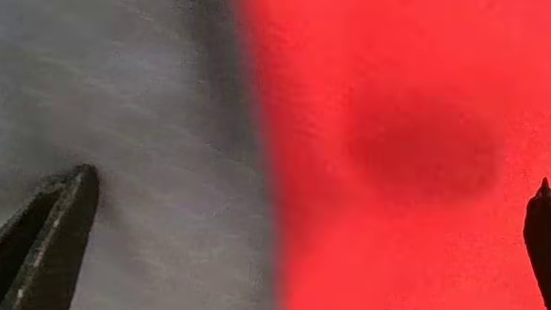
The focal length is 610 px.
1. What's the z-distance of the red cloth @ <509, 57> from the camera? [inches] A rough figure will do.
5 in
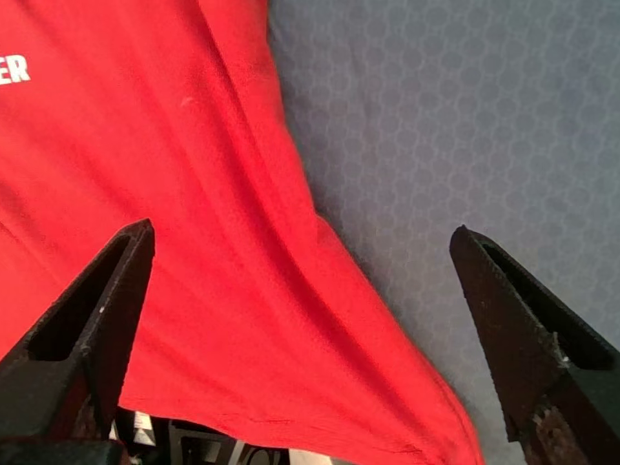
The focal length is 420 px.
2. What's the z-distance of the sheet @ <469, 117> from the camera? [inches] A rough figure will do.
6 in
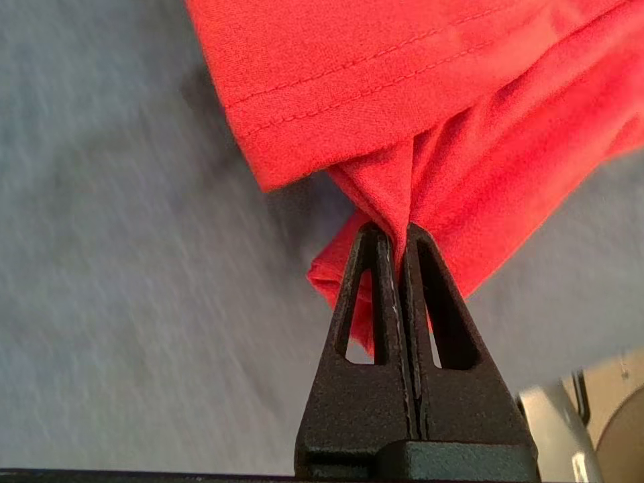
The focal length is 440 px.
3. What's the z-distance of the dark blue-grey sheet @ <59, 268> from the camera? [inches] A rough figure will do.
5 in
